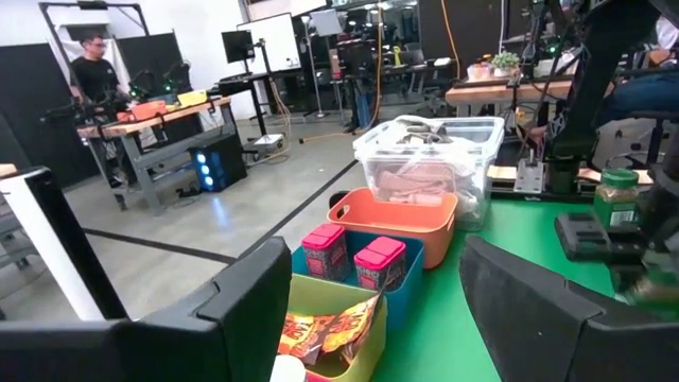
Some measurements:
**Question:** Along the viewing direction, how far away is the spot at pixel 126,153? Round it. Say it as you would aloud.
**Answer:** Three hundred two centimetres

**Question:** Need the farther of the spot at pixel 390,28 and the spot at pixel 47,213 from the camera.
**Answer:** The spot at pixel 390,28

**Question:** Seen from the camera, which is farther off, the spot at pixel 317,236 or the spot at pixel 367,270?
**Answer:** The spot at pixel 317,236

